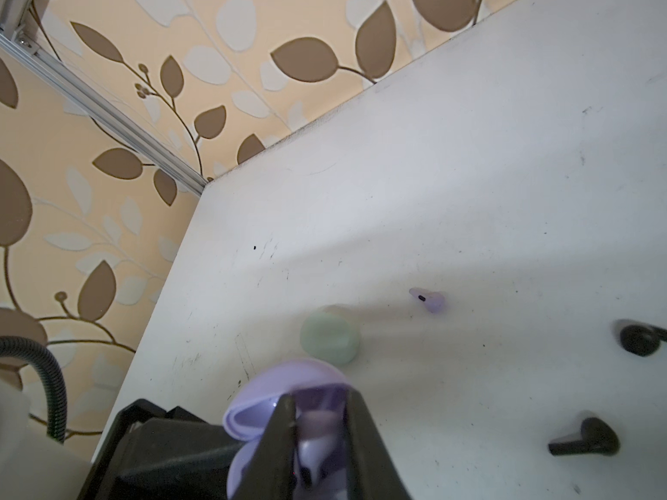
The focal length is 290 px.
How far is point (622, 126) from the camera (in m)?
0.230
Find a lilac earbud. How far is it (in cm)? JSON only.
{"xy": [314, 444], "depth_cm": 9.3}
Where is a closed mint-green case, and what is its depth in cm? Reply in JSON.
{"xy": [330, 335], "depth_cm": 26.9}
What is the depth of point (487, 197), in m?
0.270
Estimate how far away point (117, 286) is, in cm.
59.7
